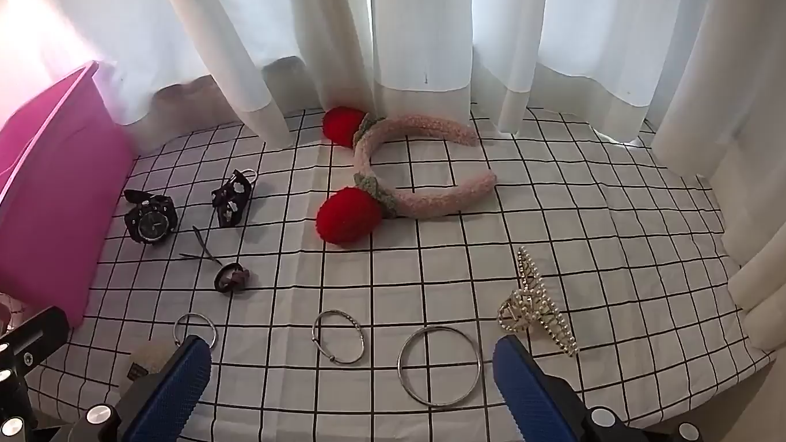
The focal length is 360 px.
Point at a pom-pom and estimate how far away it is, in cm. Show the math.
Pixel: (351, 211)
Opposite edges: (319, 235), (373, 198)
Apparent span = √((373 - 319)² + (235 - 198)²) = 65 px
Real span ≈ 6.4 cm
Depth = focal length · real span / apparent span = 360 · 6.4 / 65 = 35.4 cm
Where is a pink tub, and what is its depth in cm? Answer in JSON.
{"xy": [48, 222], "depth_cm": 29.1}
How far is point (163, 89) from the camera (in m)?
0.44
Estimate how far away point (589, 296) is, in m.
0.29
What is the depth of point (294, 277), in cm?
34.5
